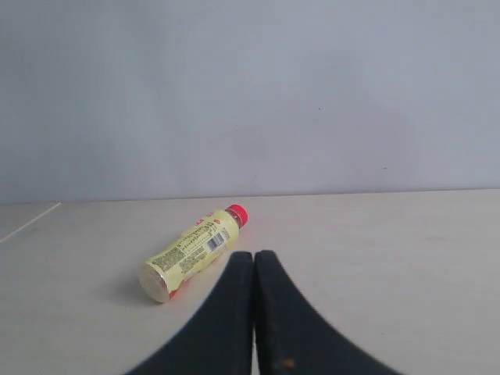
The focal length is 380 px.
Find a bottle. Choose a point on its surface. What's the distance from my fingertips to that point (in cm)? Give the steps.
Where the fingertips would meet: pixel (253, 281), depth ≈ 12.0 cm
Bottle: pixel (196, 251), depth ≈ 55.9 cm
Ahead = object depth − fingertip depth = 55.9 − 12.0 = 43.9 cm
Right of the fingertips ≈ -7.7 cm
Down from the fingertips ≈ 8.0 cm
Total distance = √(ahead² + right² + down²) = √(43.9² + (-7.7)² + 8.0²) = 45.3 cm
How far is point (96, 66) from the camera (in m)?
0.722
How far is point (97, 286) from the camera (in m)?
0.601
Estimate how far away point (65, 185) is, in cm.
89.2
